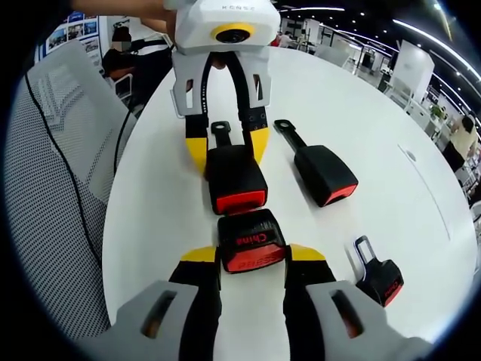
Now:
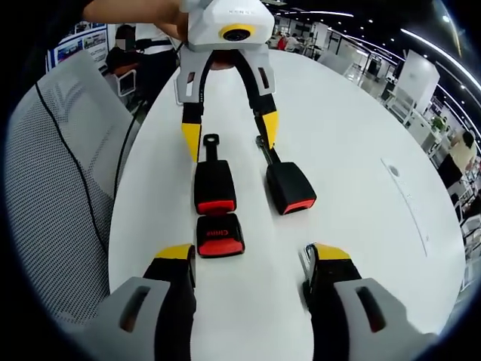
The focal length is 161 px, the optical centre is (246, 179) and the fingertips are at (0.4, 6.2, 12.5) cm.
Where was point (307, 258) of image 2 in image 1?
[358, 254]
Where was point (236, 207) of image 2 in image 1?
[266, 199]
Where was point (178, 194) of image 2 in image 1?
[184, 191]
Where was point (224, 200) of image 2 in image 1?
[252, 191]
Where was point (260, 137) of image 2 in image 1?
[279, 122]
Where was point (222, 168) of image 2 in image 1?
[240, 154]
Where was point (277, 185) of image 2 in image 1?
[313, 171]
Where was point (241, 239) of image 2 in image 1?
[283, 242]
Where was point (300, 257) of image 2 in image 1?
[347, 253]
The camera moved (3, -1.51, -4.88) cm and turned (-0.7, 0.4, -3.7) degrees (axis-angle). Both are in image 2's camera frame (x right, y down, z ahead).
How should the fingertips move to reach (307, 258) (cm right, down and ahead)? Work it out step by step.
Match in image 1: (358, 254)
Lens distortion: too large to triangulate
Estimated depth ≈ 17.7 cm
Right of the camera ≈ 7.8 cm
Down from the camera ≈ 10.1 cm
Offset = (right, down, depth) - fingertips = (7.8, 10.1, 17.7) - (0.4, 6.2, 12.5) = (7.4, 3.9, 5.2) cm
Would the fingertips close on that exact spot? no
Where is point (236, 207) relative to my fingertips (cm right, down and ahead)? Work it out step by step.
Match in image 1: (266, 199)
Lens distortion: small
Without the rotation = (266, 199) rotated by (0.7, -0.4, 3.7) degrees = (264, 198)
Disparity in x = 264 - 236 = 28 px
Pixels from centre = 264 - 246 = 18 px
Depth = (focal length * move right - pixels from centre * move ahead) / disparity = (161 * 3 - 18 * (-4.88)) / 28 = (483 - (-87.84)) / 28 = 570.84 / 28 = 20.4 cm
Right of the camera = (x - centre x) * depth / focal length = (236 - 246) * 20.4 / 161 = -1.3 cm
Down from the camera = (y - centre y) * depth / focal length = (207 - 179) * 20.4 / 161 = 3.5 cm
Offset = (right, down, depth) - fingertips = (-1.3, 3.5, 20.4) - (0.4, 6.2, 12.5) = (-1.7, -2.7, 7.9) cm
Would the fingertips close on that exact spot? no
